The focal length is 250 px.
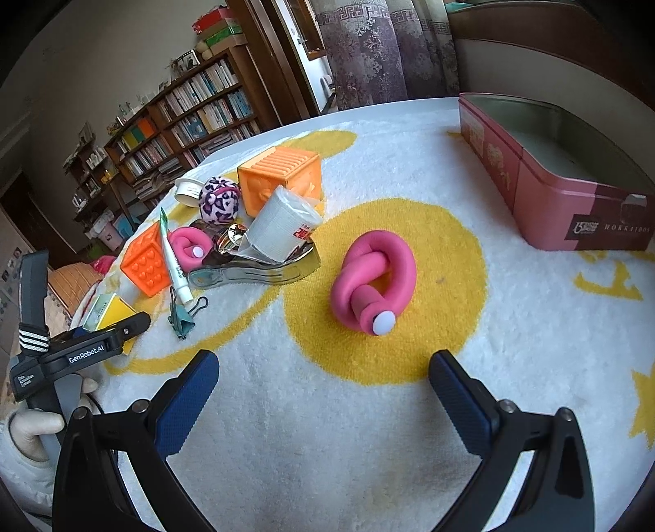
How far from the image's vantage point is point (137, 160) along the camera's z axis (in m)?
1.653

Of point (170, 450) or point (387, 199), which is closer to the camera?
point (170, 450)

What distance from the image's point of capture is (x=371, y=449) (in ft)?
0.307

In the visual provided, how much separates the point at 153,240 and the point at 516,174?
1.047ft

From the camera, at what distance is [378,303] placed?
0.338 feet

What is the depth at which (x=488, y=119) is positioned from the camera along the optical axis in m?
0.158

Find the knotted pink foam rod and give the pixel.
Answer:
(371,280)

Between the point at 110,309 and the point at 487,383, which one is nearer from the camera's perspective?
the point at 487,383

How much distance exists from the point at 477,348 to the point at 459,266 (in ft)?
0.185

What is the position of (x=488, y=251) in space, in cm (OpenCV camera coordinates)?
(11.2, -1.8, 14.2)

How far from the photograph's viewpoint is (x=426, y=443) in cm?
8.7

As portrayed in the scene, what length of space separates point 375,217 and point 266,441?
0.176m

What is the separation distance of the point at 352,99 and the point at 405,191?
0.695 metres

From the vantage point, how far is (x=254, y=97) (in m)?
1.240

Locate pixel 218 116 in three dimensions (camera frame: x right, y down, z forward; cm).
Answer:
(-70.9, -111.7, 136.9)

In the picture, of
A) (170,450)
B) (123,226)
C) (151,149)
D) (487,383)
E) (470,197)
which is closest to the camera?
(170,450)

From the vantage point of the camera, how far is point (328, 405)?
0.114 metres

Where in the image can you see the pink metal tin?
(528, 180)

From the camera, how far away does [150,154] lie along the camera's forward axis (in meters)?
1.617
